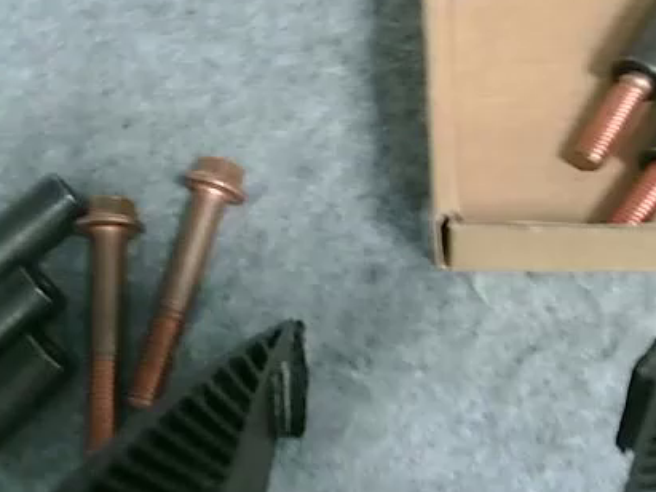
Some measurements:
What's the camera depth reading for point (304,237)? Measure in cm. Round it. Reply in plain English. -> Point (304,237) lies at roughly 22 cm from the camera.
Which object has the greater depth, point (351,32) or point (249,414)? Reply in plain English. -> Of point (351,32) and point (249,414), the one sitting further away is point (351,32).
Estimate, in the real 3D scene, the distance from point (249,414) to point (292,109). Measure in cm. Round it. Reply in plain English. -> In the real scene, point (249,414) and point (292,109) are separated by 15 cm, point to point.
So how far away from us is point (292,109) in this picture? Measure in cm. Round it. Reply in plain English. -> The distance from the camera to point (292,109) is 24 cm.
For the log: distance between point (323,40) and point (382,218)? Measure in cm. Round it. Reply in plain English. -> distance from point (323,40) to point (382,218) is roughly 7 cm
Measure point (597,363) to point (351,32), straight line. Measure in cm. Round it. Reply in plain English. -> Measured in 3D, the distance from point (597,363) to point (351,32) is 13 cm.
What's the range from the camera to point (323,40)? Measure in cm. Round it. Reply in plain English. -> Point (323,40) sits 25 cm from the camera.
